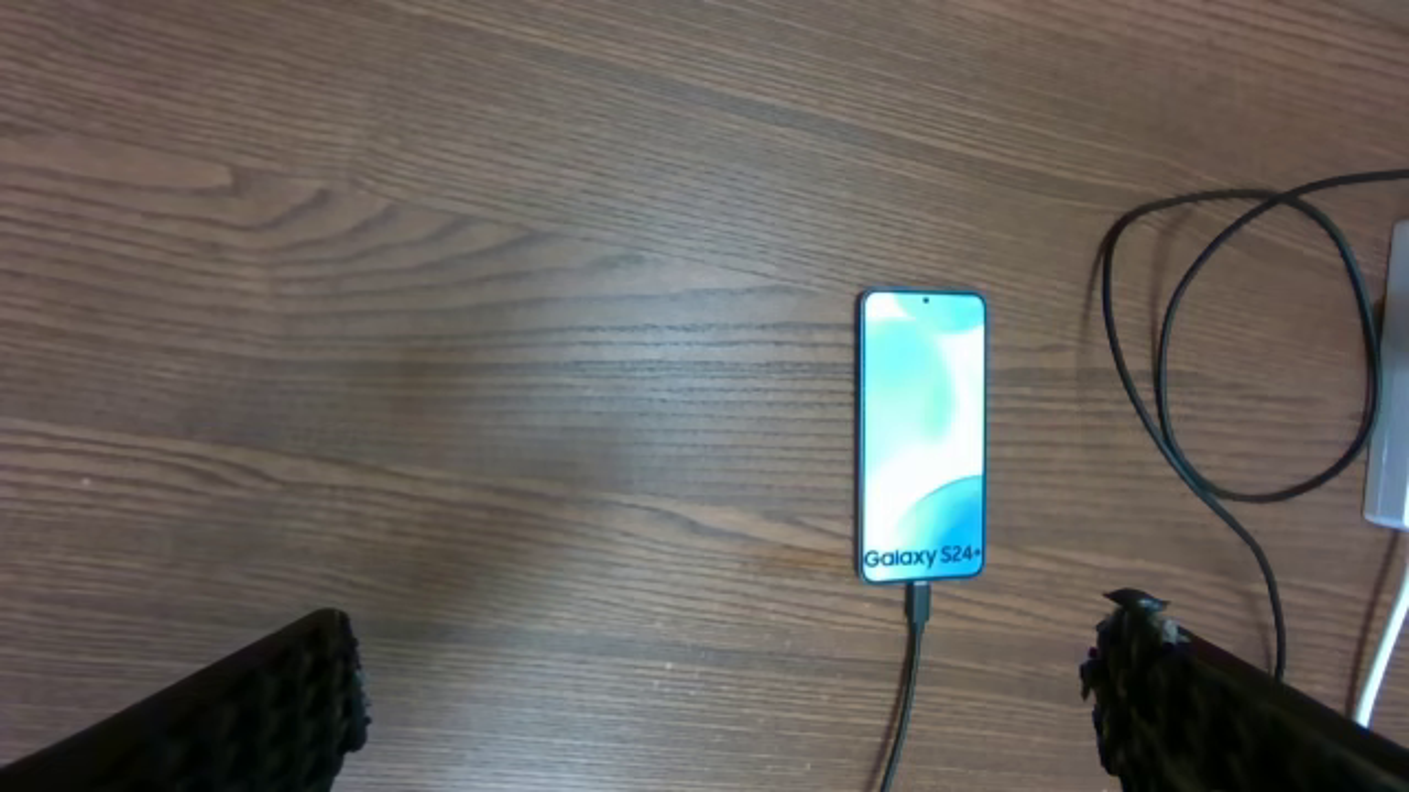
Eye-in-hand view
| the phone near (921, 328) span (centimetres) | 15.7 |
